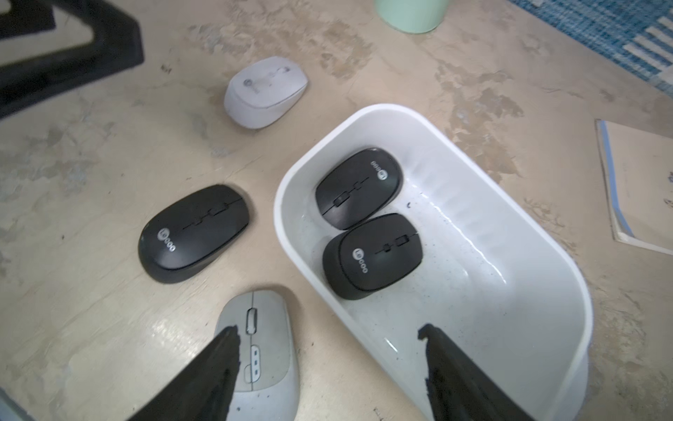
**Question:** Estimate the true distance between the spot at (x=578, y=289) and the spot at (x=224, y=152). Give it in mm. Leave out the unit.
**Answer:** 346

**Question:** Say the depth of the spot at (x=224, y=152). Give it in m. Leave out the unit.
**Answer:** 0.262

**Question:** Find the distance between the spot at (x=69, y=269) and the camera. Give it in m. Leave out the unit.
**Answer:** 0.213

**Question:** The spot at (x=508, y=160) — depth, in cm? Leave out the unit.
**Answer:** 30.1

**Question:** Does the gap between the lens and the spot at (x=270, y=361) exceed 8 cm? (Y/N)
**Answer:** Y

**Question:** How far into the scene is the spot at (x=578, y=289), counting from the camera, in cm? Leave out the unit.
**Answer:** 18.9

